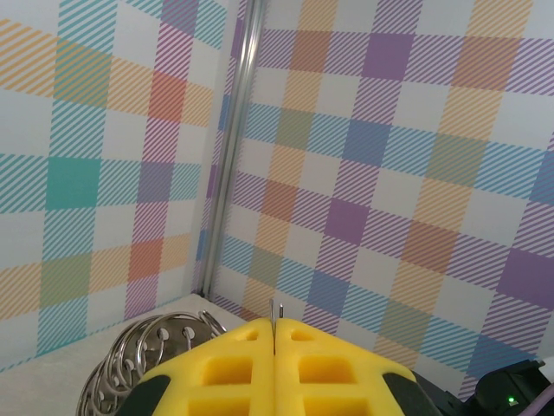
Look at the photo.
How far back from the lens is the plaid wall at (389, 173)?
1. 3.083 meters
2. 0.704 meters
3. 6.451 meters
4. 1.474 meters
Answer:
2. 0.704 meters
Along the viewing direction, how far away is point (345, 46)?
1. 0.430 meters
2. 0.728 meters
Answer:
2. 0.728 meters
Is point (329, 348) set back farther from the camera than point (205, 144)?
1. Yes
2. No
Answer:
2. No
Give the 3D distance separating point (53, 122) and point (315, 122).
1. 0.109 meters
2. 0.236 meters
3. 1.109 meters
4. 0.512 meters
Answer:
4. 0.512 meters
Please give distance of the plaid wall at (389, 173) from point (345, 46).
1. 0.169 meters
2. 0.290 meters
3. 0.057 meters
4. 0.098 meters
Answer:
2. 0.290 meters
